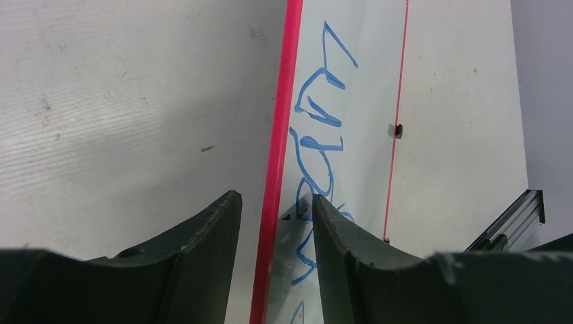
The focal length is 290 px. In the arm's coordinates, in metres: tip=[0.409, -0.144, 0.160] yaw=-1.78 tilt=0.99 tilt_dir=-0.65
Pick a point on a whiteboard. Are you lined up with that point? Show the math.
Whiteboard: at (339, 107)
Spot straight below the gripper: (274, 198)
Error right in the picture: about 0.053 m
Error up in the picture: about 0.053 m
Picture right, in the arm's axes = (cos(yaw), sin(yaw)) = (cos(-1.78), sin(-1.78)) = (-0.208, -0.978)
Picture up, in the arm's axes = (-sin(yaw), cos(yaw)) = (0.978, -0.208)
Move = error right * picture right + error up * picture up = 0.053 * (-0.208, -0.978) + 0.053 * (0.978, -0.208) = (0.041, -0.063) m
Goal = tip + move = (0.409, -0.144) + (0.041, -0.063) = (0.450, -0.207) m
Length of the move = sqrt(0.041^2 + (-0.063)^2) = 0.075 m
Lined up (within 0.02 m)? 0.075 >= 0.02, so no
